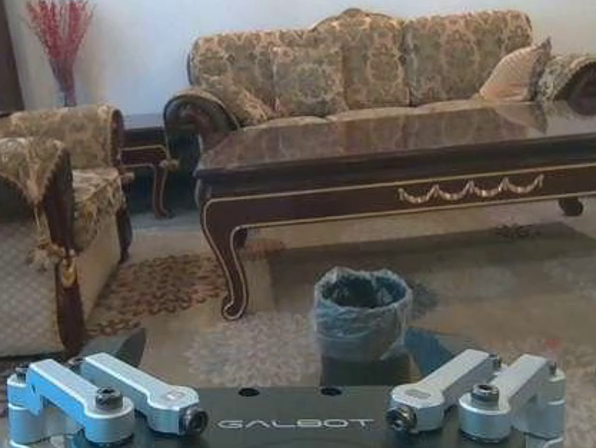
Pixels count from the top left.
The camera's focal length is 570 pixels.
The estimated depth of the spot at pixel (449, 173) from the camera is 1.771 m.
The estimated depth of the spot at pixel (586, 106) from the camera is 2.352 m.
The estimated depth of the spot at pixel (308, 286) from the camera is 2.056 m.
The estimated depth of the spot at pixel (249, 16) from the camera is 3.526 m.
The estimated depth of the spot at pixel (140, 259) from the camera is 2.423 m.
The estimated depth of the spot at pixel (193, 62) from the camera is 3.298 m.
